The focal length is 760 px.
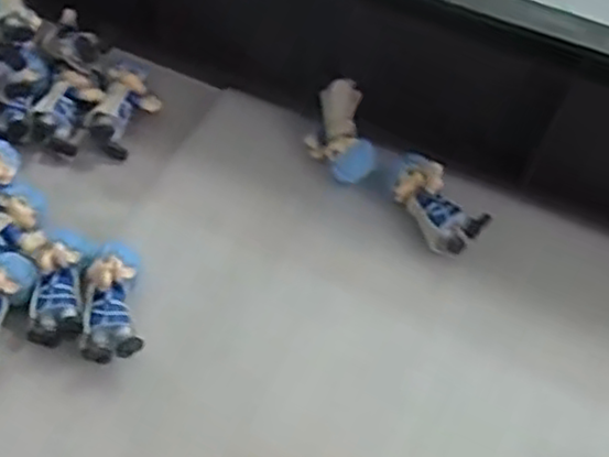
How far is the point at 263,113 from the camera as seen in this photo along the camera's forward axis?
1.592 feet

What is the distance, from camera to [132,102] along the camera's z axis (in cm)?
45.4

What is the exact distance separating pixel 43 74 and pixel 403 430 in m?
0.297

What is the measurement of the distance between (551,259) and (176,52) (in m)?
0.256

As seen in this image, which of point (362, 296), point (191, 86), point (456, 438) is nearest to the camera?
point (456, 438)

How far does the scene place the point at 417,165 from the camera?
42.7 cm

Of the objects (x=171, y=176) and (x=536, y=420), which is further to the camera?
(x=171, y=176)

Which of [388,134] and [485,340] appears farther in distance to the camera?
[388,134]

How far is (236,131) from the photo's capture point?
47.0 centimetres

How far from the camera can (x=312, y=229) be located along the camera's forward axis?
427 millimetres

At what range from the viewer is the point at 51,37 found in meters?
0.468

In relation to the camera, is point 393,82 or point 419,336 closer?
point 419,336

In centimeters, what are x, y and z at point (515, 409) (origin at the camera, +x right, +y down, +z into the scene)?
(10.3, 8.8, 37.8)

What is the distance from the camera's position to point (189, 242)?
0.410 metres

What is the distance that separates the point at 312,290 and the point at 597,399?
0.498 feet

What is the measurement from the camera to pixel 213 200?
430 millimetres

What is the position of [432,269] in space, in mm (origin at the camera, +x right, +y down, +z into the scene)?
(69, 22, 420)

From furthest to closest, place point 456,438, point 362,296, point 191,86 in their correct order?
point 191,86
point 362,296
point 456,438

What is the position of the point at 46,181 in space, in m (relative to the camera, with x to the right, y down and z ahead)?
(-0.153, -0.028, 0.449)

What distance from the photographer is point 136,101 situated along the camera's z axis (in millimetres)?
455

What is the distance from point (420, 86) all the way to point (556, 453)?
24.8 centimetres

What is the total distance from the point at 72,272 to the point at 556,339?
0.252 meters

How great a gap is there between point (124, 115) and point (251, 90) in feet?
0.291
